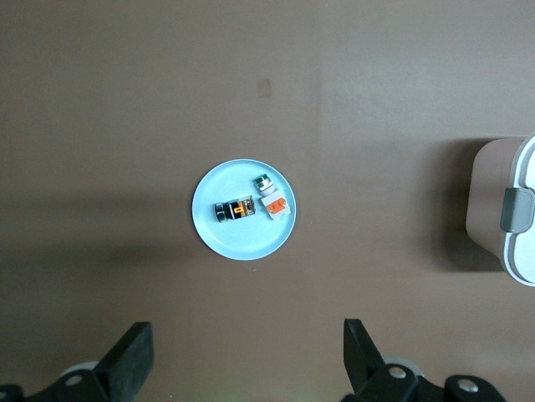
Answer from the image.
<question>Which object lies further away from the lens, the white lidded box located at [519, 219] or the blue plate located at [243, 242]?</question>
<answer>The blue plate sits farther back.</answer>
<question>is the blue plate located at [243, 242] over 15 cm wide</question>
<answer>yes</answer>
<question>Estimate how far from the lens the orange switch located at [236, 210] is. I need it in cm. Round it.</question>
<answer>56 cm, roughly.</answer>
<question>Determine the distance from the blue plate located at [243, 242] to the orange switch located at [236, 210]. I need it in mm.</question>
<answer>Around 73 mm, point to point.</answer>
